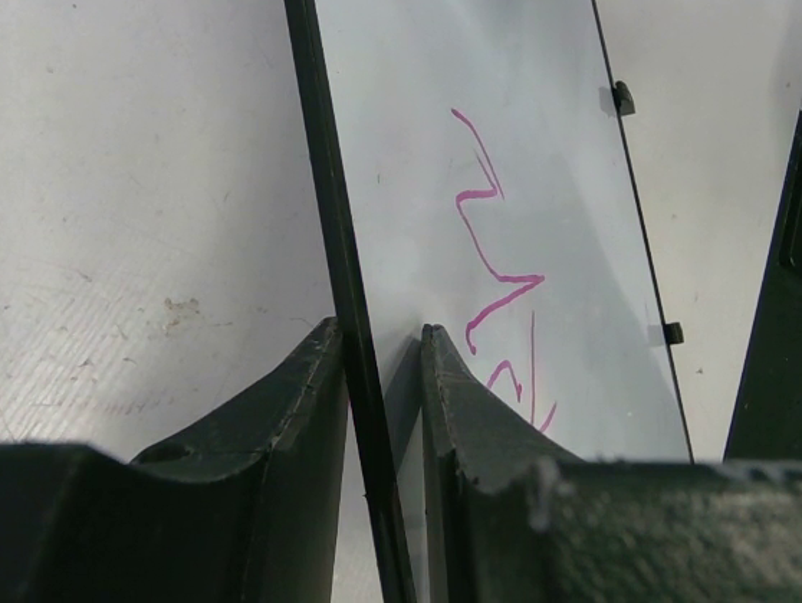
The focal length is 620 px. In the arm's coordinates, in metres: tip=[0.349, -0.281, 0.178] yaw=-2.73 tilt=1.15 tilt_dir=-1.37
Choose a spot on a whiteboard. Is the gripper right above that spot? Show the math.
Whiteboard: at (499, 232)
Spot straight below the gripper: (383, 336)
Offset right in the image: about 0.052 m
Offset up in the image: about 0.039 m
Image right, in the arm's axes = (cos(yaw), sin(yaw)) = (cos(-2.73), sin(-2.73)) = (-0.916, -0.400)
Image up, in the arm's axes = (-sin(yaw), cos(yaw)) = (0.400, -0.916)
Move = offset right * image right + offset up * image up = 0.052 * (-0.916, -0.400) + 0.039 * (0.400, -0.916) = (-0.032, -0.057) m
New position = tip + move = (0.349, -0.281) + (-0.032, -0.057) = (0.317, -0.338) m
Length of the move = sqrt((-0.032)^2 + (-0.057)^2) = 0.065 m
Lined up (within 0.02 m)? 0.065 >= 0.02, so no
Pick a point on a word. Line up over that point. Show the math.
Word: at (528, 279)
Spot straight below the gripper: (383, 336)
Offset right in the image: about 0.069 m
Offset up in the image: about 0.026 m
Image right, in the arm's axes = (cos(yaw), sin(yaw)) = (cos(-2.73), sin(-2.73)) = (-0.916, -0.400)
Image up, in the arm's axes = (-sin(yaw), cos(yaw)) = (0.400, -0.916)
Move = offset right * image right + offset up * image up = 0.069 * (-0.916, -0.400) + 0.026 * (0.400, -0.916) = (-0.053, -0.051) m
New position = tip + move = (0.349, -0.281) + (-0.053, -0.051) = (0.296, -0.332) m
Length of the move = sqrt((-0.053)^2 + (-0.051)^2) = 0.074 m
Lined up before the move (within 0.02 m)? 0.074 >= 0.02, so no
